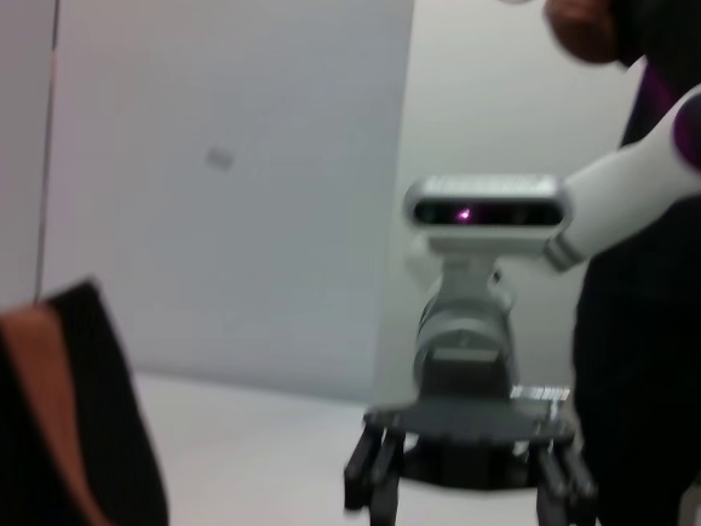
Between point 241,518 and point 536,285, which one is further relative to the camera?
point 536,285

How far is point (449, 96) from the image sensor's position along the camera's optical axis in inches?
72.07

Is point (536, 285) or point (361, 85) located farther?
point (536, 285)

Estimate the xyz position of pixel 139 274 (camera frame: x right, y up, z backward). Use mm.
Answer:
(-249, -14, -869)

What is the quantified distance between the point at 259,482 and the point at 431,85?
1.408 m

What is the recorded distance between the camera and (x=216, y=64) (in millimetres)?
826

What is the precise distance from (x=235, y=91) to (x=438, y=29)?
3.621ft

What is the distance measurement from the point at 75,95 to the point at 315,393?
1.448 feet

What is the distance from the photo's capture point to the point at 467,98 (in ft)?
6.014

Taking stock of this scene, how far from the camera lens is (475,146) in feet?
6.052

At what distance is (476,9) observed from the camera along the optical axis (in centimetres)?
181.0

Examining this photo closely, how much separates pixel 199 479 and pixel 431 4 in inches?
58.61

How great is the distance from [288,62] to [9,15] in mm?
285

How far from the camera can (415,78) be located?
1.823 metres

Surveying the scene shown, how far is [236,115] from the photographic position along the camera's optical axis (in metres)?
0.837

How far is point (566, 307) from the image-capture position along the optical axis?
1.977 meters

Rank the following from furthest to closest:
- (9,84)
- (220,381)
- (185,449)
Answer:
(220,381), (9,84), (185,449)

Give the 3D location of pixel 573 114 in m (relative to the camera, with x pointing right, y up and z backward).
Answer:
(0.553, 0.369, -1.849)

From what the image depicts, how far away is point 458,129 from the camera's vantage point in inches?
72.43

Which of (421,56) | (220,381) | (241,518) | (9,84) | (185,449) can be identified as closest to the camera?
(241,518)

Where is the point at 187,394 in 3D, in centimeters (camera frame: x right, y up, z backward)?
(-17.5, -14.1, -79.0)

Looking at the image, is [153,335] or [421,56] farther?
[421,56]

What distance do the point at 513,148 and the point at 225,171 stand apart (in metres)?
1.156
